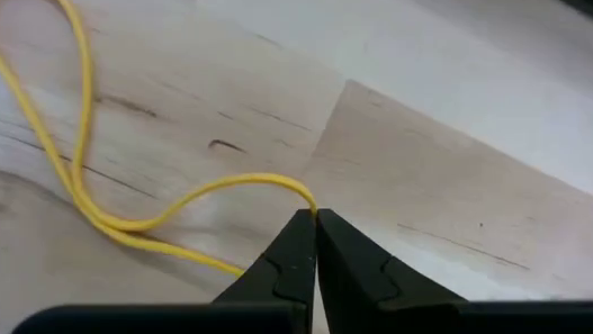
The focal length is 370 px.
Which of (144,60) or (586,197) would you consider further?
(586,197)

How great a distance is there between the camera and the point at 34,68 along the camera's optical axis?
0.369 feet

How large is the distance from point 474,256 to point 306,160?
74 mm

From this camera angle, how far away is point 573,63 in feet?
0.429

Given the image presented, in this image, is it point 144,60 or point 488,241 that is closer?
point 144,60

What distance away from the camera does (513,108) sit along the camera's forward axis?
0.131 m

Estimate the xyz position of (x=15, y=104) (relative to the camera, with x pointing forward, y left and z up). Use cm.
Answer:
(11.4, 9.0, 2.0)

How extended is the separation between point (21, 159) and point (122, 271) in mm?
50

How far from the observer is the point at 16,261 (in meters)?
0.124

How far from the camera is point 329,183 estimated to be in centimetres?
12.9

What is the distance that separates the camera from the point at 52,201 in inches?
4.77

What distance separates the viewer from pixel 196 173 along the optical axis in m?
0.124

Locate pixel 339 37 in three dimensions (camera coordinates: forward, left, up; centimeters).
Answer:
(12.1, -1.4, 4.2)

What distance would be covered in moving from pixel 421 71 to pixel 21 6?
0.420 ft

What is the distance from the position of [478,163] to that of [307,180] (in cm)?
6.2

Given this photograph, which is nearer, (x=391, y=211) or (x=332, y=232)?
(x=332, y=232)

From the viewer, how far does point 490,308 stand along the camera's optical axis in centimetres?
3.7

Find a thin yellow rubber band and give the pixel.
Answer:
(79,186)
